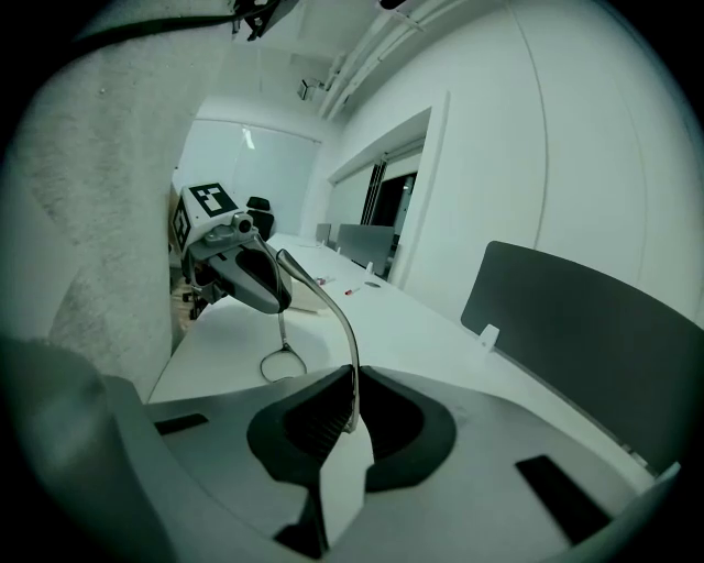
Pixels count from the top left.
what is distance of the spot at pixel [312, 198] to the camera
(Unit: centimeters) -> Around 249 centimeters.
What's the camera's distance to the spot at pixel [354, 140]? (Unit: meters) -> The depth is 1.64 meters.
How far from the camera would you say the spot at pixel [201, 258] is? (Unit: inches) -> 6 inches, roughly.
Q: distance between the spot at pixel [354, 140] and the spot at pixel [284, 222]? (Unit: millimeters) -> Roughly 1582 millimeters.
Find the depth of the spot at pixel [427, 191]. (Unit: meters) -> Roughly 0.67 meters from the viewpoint.
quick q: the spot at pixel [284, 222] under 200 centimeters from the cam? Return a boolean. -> false
